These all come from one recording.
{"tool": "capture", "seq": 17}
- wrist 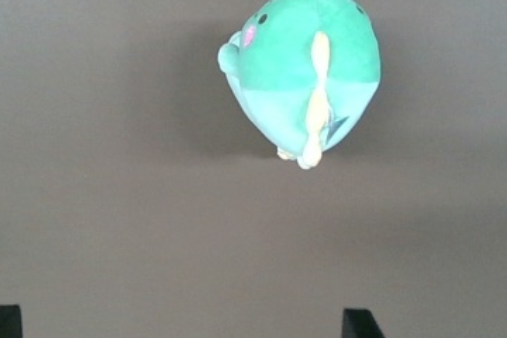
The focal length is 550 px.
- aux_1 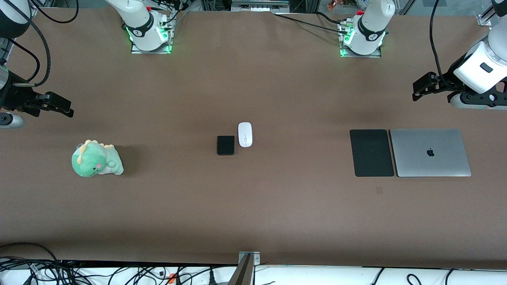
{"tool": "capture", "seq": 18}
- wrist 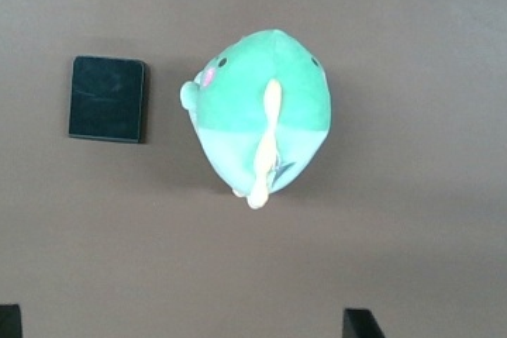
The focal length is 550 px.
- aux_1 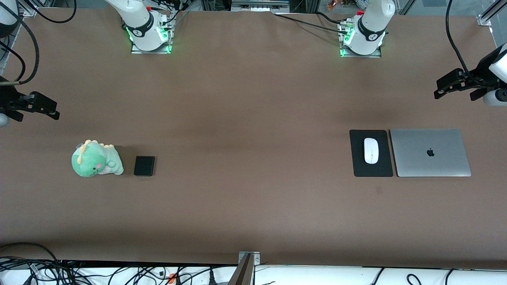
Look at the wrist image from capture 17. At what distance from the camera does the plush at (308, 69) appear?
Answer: ~36.3 centimeters
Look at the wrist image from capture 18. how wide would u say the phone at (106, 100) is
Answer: ~7.7 centimeters
